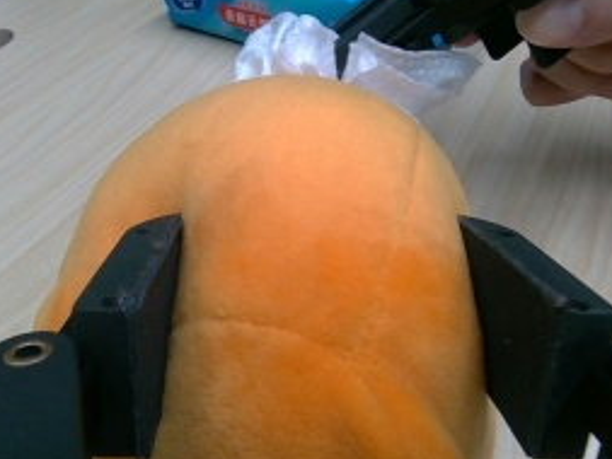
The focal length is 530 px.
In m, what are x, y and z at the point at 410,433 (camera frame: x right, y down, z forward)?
(0.015, 0.029, 0.077)

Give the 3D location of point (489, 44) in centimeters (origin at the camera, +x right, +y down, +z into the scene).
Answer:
(6.8, -6.9, 19.8)

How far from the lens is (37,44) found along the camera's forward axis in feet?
1.295

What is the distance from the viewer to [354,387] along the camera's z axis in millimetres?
77

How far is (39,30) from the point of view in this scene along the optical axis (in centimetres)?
41.4

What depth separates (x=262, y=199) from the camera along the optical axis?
0.089 metres

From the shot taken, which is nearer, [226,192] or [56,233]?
[226,192]

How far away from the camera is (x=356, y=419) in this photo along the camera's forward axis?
7.5 cm

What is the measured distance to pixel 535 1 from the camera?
0.155 m

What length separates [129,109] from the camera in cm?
31.8

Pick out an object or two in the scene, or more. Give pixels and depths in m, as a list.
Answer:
- wipe [303, 47]: 0.167 m

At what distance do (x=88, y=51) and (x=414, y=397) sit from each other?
380mm

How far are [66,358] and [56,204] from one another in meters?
0.222

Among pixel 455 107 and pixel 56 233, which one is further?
pixel 455 107

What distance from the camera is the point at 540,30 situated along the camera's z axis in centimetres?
16.4

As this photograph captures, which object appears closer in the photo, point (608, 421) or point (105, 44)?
point (608, 421)

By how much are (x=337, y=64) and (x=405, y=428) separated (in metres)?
0.121

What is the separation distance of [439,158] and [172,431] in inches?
3.06
